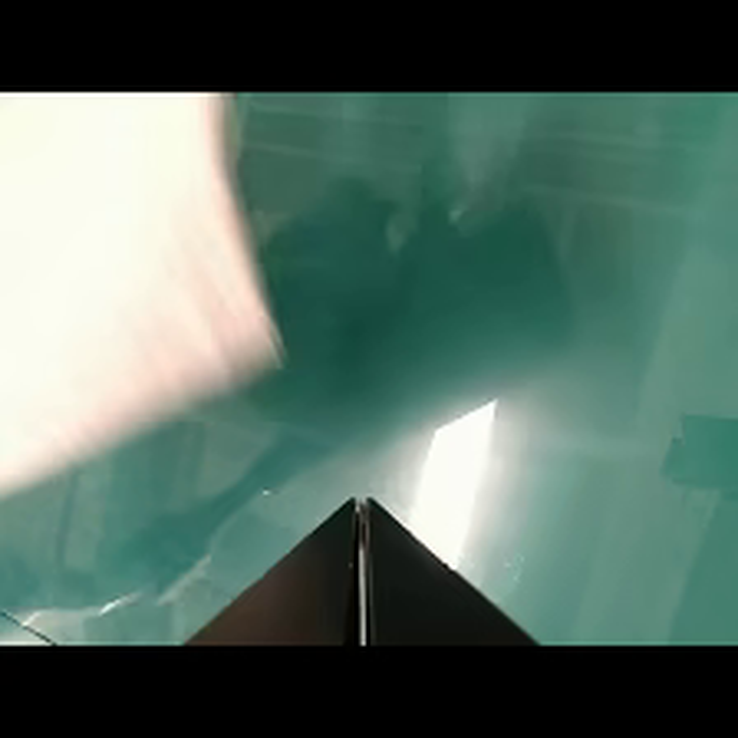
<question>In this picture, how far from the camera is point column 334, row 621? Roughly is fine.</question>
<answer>122 mm</answer>
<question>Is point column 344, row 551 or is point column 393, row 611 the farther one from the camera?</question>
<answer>Point column 344, row 551</answer>
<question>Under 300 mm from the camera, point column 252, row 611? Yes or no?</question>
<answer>Yes</answer>
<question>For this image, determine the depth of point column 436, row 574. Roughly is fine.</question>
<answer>126 mm</answer>
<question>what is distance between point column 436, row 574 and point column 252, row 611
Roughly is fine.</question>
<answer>32 mm</answer>
